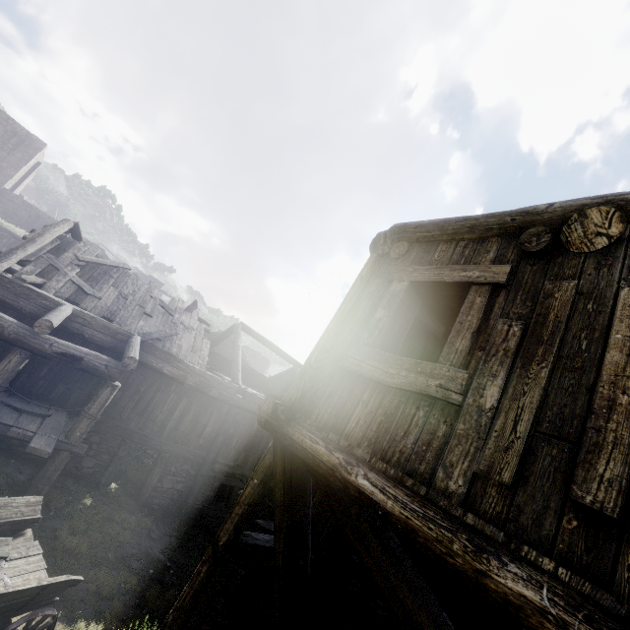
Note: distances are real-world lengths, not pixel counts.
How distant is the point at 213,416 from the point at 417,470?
39.9 ft

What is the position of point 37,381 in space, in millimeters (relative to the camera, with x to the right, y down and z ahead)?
(-8776, 2104, 9977)

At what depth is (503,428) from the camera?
7.23ft

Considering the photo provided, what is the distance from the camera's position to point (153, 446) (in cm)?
1175

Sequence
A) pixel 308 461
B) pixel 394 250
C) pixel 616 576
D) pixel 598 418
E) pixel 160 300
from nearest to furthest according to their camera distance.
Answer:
pixel 616 576 → pixel 598 418 → pixel 308 461 → pixel 394 250 → pixel 160 300

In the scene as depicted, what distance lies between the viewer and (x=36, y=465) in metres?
9.86

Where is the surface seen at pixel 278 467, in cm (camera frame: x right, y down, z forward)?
(-43, 175, 363)

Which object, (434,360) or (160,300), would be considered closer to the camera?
(434,360)

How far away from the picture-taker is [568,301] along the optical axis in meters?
2.46

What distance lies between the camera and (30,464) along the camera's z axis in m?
9.75

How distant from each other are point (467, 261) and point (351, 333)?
4.82 feet

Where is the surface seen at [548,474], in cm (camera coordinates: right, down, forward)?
(144, 99, 195)

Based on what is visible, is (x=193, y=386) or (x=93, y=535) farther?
(x=193, y=386)

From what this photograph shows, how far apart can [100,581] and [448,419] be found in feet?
31.4

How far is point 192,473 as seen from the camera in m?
12.5

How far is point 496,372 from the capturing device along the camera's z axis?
2453 millimetres

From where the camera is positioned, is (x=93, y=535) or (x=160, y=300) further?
(x=160, y=300)

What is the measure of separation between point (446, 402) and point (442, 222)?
87.7 inches

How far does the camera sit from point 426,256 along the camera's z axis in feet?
12.3

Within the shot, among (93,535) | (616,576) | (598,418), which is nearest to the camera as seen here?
(616,576)

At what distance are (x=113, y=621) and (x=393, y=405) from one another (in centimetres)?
840

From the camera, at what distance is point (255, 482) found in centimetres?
617

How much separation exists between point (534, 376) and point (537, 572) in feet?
3.88
